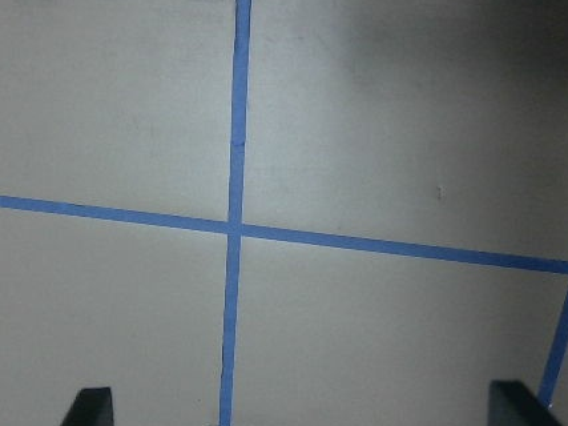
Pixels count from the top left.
The spot at (93,282) appears at a camera distance of 48 cm.
Looking through the camera, the spot at (101,257) is about 47 cm away.
The spot at (1,96) is at a depth of 43 cm.
The camera is separated from the spot at (440,280) by 45 cm.
The 3D distance between the spot at (506,362) and the spot at (93,282) comes to 32 cm.
The spot at (506,362) is at a depth of 47 cm.
Judging by eye, the spot at (93,165) is 44 cm from the camera.
Along the camera's viewing axis, the spot at (104,221) is 46 cm out.
